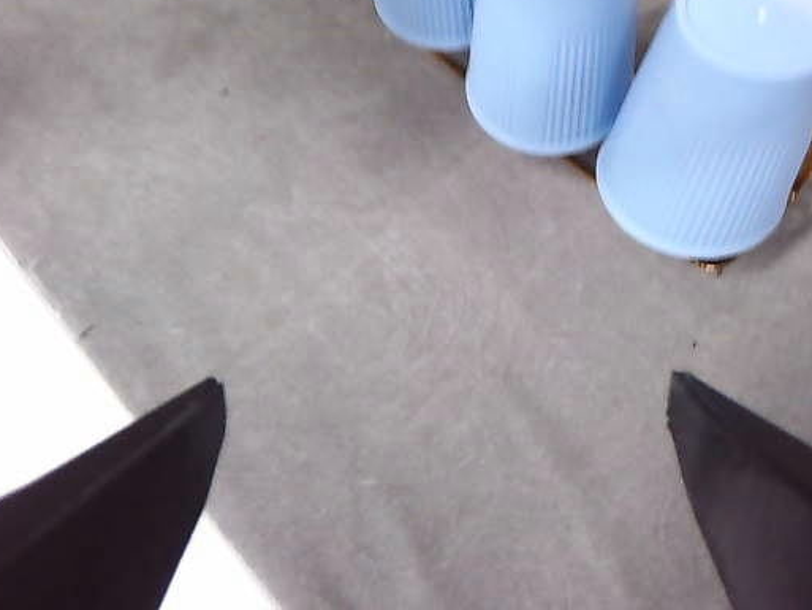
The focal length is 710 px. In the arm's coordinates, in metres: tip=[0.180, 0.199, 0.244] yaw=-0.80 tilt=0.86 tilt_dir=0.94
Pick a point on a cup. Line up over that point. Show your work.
Cup: pixel (706, 146)
Where the gripper would land: (541, 517)
Error right in the image ≈ 0.073 m
Error up in the image ≈ 0.112 m
Image right, in the arm's axes = (cos(yaw), sin(yaw)) = (cos(-0.80), sin(-0.80)) = (0.697, -0.717)
Image up, in the arm's axes = (-sin(yaw), cos(yaw)) = (0.717, 0.697)
Move = error right · image right + error up · image up = 0.073 · (0.697, -0.717) + 0.112 · (0.717, 0.697) = (0.131, 0.026) m
Goal = tip + move = (0.180, 0.199) + (0.131, 0.026) = (0.311, 0.225) m
Distance to move = √(0.131² + 0.026²) = 0.134 m
Lined up to begin with (within 0.02 m)? 0.134 ≥ 0.02, so no
